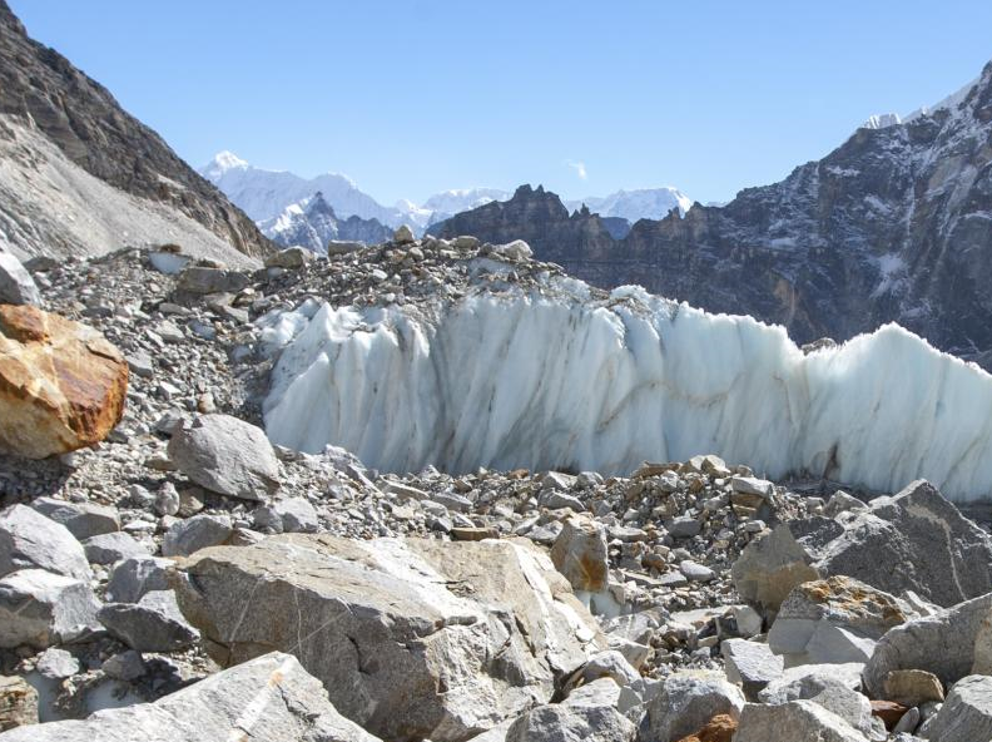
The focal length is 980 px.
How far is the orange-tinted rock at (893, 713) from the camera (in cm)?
496.5
